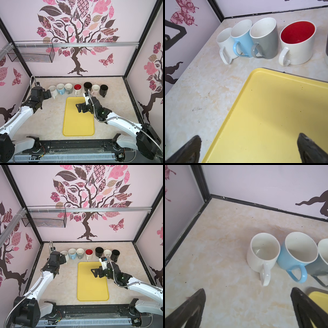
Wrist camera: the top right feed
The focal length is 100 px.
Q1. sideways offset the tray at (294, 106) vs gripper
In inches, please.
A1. right 4.7

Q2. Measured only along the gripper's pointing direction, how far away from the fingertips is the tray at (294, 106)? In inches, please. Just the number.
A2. 5.3

